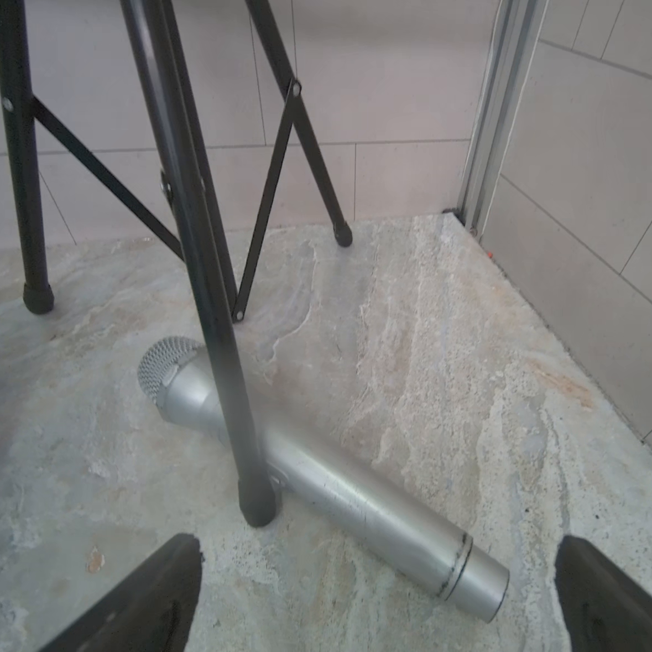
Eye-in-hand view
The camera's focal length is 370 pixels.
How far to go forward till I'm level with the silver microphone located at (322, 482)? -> 3.1 inches along the approach axis.
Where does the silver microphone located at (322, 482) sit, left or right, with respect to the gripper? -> Hmm, left.
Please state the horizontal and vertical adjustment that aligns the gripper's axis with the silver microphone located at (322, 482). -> Go 1.2 inches to the left and 2.3 inches down.
